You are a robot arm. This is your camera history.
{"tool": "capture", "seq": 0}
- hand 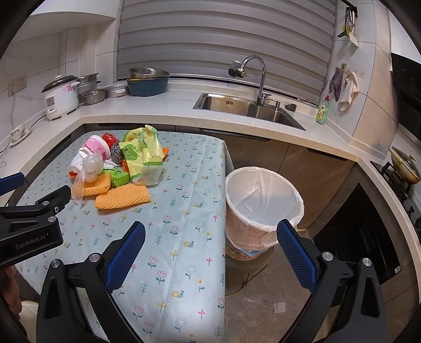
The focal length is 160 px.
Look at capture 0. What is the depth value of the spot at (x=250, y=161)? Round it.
29 inches.
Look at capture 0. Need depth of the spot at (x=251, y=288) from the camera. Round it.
32 inches.
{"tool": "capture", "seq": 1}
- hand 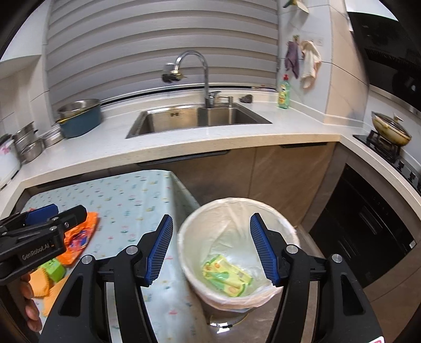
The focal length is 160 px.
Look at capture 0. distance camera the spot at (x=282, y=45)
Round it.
31 inches.
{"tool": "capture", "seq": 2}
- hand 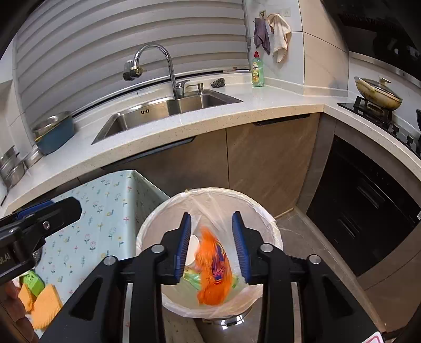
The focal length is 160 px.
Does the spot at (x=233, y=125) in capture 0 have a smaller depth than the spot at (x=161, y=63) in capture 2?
Yes.
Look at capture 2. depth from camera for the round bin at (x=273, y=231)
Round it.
10 inches.
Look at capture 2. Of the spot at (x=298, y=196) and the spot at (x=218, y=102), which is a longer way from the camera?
The spot at (x=298, y=196).
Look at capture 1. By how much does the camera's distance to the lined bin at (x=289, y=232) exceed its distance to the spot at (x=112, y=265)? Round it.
10 inches.
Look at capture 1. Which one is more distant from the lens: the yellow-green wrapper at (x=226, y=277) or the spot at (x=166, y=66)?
The spot at (x=166, y=66).
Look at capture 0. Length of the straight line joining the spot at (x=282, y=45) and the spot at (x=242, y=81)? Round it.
17 inches.
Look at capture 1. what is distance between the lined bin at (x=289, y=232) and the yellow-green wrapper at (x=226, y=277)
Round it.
8 inches.
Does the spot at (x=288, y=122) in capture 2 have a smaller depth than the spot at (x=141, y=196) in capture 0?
No.
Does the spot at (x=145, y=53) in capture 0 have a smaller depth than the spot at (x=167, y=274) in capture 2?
No.
